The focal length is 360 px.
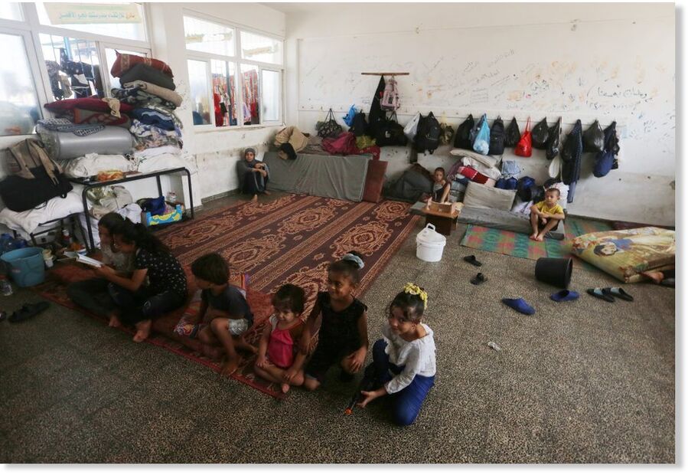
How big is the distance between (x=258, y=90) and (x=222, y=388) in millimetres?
5160

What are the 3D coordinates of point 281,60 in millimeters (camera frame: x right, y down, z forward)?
(-1079, -3046, 6223)

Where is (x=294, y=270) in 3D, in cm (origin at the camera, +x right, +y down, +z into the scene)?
(-45, 30, 325)

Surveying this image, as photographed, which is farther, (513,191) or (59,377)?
(513,191)

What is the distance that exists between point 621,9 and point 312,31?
418cm

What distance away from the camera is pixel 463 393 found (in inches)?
77.2

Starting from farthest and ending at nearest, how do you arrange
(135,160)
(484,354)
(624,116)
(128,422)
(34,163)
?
(624,116)
(135,160)
(34,163)
(484,354)
(128,422)

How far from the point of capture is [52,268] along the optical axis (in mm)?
3088

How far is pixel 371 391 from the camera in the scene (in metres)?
1.85

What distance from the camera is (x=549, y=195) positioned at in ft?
13.6

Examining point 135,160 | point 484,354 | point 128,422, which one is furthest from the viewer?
point 135,160

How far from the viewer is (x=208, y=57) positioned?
4879 mm

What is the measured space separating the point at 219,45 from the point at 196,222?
261cm

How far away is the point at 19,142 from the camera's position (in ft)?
10.1

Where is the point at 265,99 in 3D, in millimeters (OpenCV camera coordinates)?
(-1344, -2378, 6230)

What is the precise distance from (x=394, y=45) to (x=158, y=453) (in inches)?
223

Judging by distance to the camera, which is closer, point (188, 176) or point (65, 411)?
point (65, 411)

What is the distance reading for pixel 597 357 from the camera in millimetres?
2268

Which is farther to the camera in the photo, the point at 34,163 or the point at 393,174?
the point at 393,174

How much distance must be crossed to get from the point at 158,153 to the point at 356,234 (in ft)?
7.99

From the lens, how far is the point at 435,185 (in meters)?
5.22

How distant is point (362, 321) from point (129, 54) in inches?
148

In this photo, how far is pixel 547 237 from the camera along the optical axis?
4.26 meters
